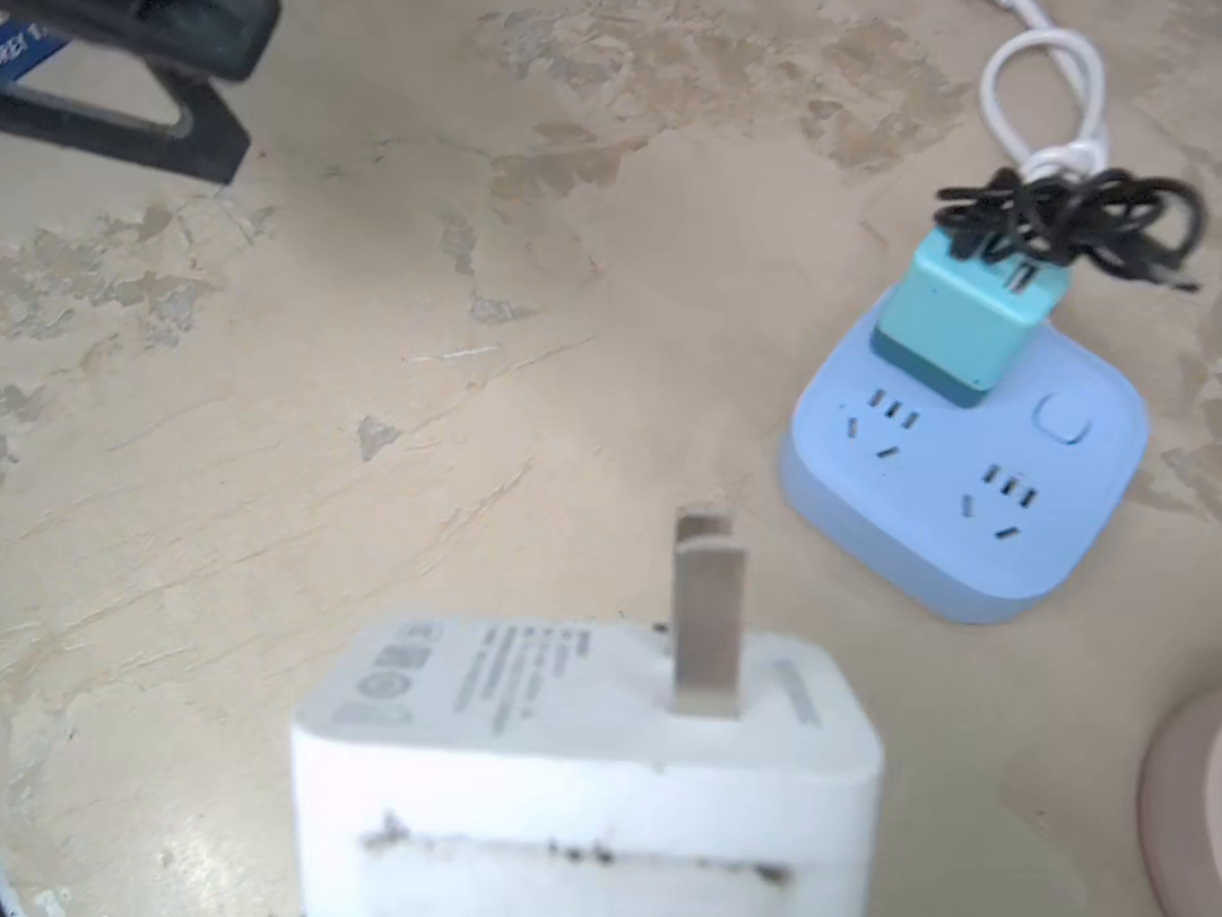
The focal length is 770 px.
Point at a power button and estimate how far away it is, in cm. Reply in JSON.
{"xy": [1065, 417], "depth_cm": 25.1}
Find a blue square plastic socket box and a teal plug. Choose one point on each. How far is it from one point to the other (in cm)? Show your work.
Blue square plastic socket box: at (967, 498), depth ≈ 24.3 cm
Teal plug: at (967, 310), depth ≈ 22.3 cm
Gap across the image ≈ 5.2 cm
Depth gap = 24.3 - 22.3 = 2.0 cm
Distance = √(gap across the image² + depth gap²) = √(5.2² + 2.0²) = 5.6 cm
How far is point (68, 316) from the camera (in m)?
0.327
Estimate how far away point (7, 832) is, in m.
0.249
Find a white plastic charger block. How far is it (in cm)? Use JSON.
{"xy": [582, 865], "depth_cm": 6.4}
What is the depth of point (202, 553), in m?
0.282
